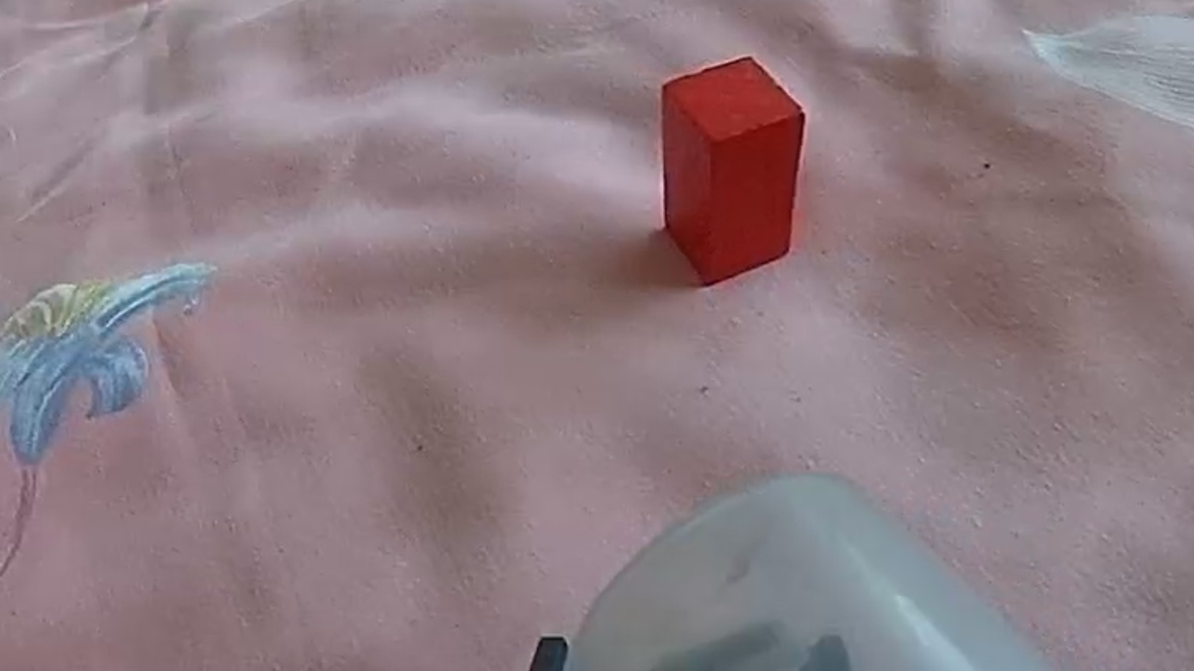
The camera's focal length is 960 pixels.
true length of the small red block located at (728, 118) ... 0.041m
estimated depth of the small red block located at (728, 118) ... 0.168m
the pink floral bedspread located at (102, 407) camera depth ... 0.185m
the small red block located at (728, 118) aperture needed ... 0.026m
